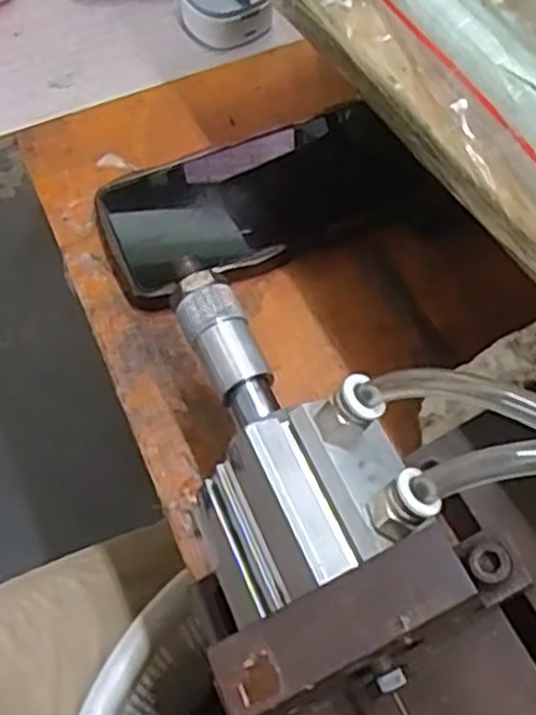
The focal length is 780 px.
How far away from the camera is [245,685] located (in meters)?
0.21

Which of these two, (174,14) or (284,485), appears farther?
(174,14)

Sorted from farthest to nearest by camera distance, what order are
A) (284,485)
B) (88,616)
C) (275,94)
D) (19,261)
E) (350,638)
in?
(19,261) > (88,616) > (275,94) > (284,485) > (350,638)

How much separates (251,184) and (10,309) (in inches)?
35.78

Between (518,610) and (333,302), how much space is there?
166 mm

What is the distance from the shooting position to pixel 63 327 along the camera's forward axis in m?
1.18

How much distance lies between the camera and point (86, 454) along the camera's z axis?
109.5 cm

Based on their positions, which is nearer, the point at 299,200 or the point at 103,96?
the point at 299,200

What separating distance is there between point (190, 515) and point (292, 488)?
0.10 m

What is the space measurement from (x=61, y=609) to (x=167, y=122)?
30.2 centimetres

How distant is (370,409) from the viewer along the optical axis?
0.23 metres

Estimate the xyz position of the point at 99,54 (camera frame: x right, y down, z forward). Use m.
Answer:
(-0.105, -0.189, 0.462)

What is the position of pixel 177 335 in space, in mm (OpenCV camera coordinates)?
(-43, -11, 367)

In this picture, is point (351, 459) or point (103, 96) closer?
point (351, 459)

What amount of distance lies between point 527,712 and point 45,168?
1.096 feet

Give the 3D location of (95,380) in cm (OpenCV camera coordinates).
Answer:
(-25.2, 3.0, 113.6)

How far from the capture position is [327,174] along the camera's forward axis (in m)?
0.39

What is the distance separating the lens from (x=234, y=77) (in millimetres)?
448

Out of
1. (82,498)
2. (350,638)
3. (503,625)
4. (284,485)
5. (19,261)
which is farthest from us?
(19,261)

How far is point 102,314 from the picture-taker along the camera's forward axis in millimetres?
371

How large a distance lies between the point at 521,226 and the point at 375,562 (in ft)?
0.34

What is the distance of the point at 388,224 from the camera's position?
1.258 feet

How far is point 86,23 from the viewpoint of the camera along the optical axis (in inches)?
18.69
